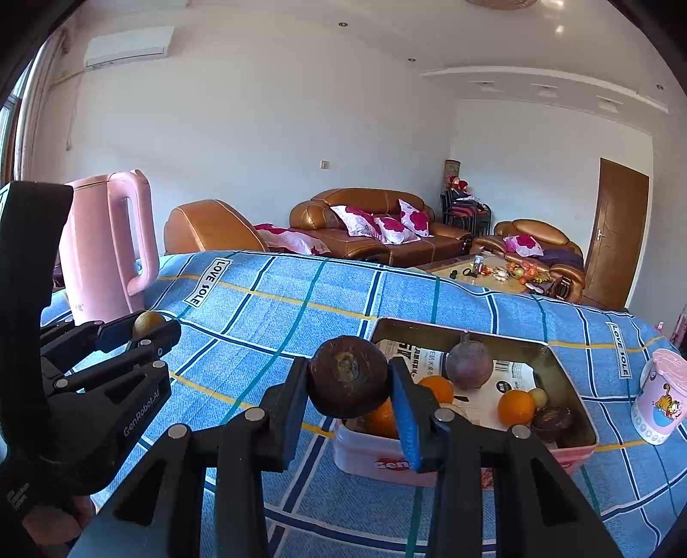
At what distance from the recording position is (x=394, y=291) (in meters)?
0.328

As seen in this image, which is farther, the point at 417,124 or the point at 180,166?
the point at 417,124

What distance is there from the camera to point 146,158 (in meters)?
1.425

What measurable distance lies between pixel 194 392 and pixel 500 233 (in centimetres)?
390.3

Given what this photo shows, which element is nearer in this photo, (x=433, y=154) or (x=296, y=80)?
(x=296, y=80)

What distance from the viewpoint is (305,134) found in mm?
2256

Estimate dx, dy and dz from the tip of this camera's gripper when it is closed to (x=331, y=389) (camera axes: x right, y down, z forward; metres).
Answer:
(-0.007, 0.002, -0.026)

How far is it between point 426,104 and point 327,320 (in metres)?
4.277

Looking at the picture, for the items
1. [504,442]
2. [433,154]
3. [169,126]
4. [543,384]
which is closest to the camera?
[504,442]

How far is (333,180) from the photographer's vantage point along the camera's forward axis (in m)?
2.673

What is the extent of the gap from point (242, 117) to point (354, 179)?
57.74 inches

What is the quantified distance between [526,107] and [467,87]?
101.1 cm

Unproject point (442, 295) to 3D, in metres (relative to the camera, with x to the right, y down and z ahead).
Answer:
(0.120, 0.000, 0.314)

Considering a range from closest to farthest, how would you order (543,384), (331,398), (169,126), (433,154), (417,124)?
1. (331,398)
2. (543,384)
3. (169,126)
4. (417,124)
5. (433,154)

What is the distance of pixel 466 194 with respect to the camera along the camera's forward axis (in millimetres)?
3451

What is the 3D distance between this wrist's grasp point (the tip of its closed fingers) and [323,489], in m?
0.092

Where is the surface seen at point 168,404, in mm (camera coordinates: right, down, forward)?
(-158, 97, 181)

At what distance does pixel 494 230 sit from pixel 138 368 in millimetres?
4030

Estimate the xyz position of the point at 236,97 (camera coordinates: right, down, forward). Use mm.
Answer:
(-967, -1747, 1686)

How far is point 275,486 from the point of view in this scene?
5.32 inches

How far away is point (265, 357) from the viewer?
0.861ft

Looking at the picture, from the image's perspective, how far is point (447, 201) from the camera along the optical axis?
3.605 metres

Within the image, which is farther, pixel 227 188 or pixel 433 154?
pixel 433 154

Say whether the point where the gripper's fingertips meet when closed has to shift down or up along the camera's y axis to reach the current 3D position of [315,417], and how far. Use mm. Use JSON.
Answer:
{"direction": "down", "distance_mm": 63}

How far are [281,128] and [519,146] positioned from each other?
11.436 feet

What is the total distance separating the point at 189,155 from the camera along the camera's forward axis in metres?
1.669

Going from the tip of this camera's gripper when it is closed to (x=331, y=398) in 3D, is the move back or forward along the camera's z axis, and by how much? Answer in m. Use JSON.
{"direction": "back", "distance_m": 0.026}
